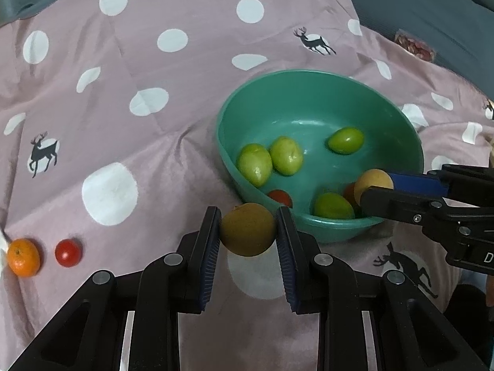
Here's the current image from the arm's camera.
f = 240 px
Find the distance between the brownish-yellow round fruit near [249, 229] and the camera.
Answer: 10.4 cm
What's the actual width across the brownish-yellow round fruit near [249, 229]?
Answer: 2.6 cm
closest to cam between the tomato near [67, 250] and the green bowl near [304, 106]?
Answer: the tomato
